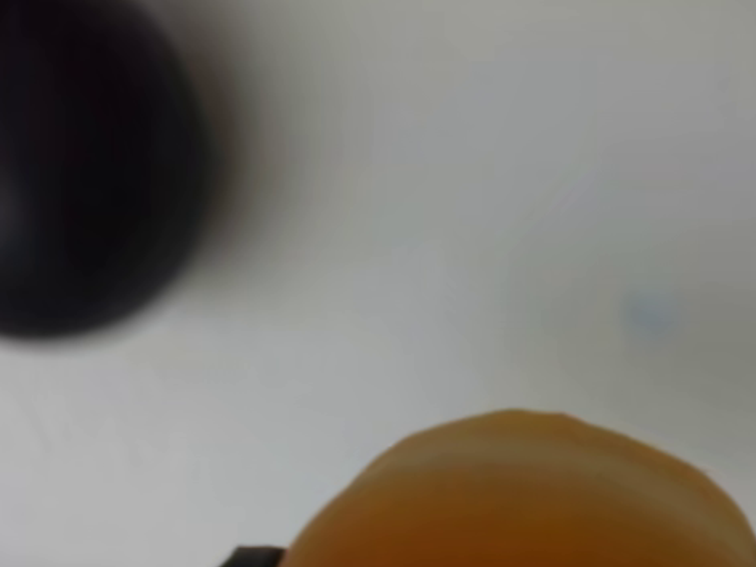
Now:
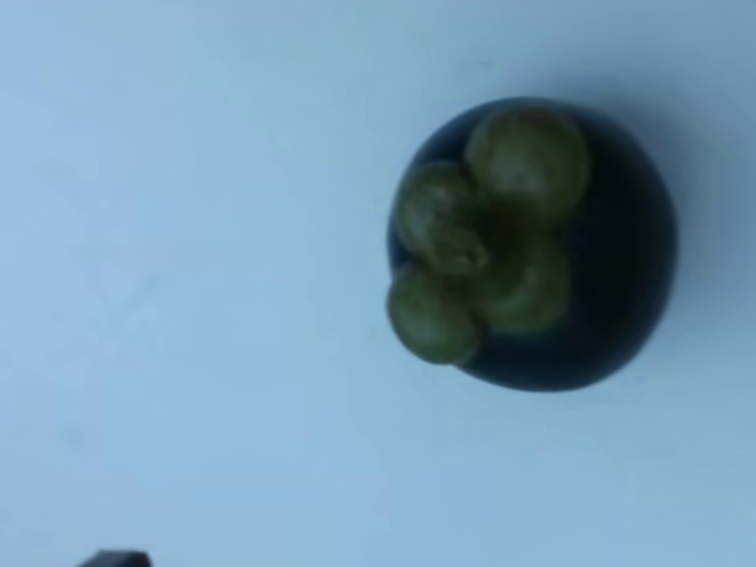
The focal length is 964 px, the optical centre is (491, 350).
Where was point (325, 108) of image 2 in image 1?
out of view
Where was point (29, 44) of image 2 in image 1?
out of view
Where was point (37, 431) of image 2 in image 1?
out of view
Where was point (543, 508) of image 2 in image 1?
[163, 468]
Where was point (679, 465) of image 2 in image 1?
[305, 390]
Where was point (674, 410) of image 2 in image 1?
[287, 323]
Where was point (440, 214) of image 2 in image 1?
out of view
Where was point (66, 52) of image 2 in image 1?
out of view
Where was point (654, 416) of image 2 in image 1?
[266, 334]
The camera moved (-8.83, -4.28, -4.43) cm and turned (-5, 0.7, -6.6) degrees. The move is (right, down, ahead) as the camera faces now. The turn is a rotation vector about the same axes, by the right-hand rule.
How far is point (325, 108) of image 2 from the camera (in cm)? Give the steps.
In image 1: out of view, so can't triangulate
Depth ≈ 24.1 cm
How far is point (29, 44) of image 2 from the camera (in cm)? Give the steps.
In image 1: out of view, so can't triangulate
Depth ≈ 25.2 cm
